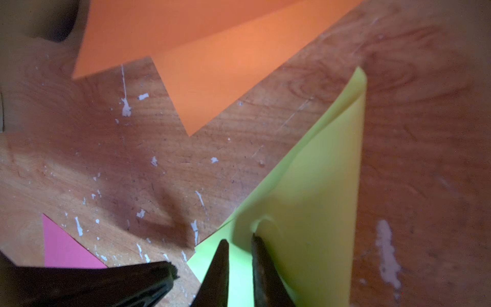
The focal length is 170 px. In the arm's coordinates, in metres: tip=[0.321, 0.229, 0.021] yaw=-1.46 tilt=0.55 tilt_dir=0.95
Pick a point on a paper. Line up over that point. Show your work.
Paper: pixel (299, 209)
Going straight down, the gripper lands at: (246, 242)
Offset right in the picture ≈ 0.029 m
Offset up in the picture ≈ 0.024 m
Picture right, in the arm's axes = (cos(yaw), sin(yaw)) = (cos(-1.46), sin(-1.46)) = (0.111, -0.994)
Picture up, in the arm's axes = (-sin(yaw), cos(yaw)) = (0.994, 0.111)
Move = offset right × picture right + offset up × picture up = 0.029 × (0.111, -0.994) + 0.024 × (0.994, 0.111) = (0.027, -0.026) m
New position = tip + move = (0.321, 0.229) + (0.027, -0.026) = (0.348, 0.203) m
Distance to move = √(0.027² + (-0.026)²) = 0.037 m
Lined up before the move (within 0.02 m)? 0.037 ≥ 0.02, so no
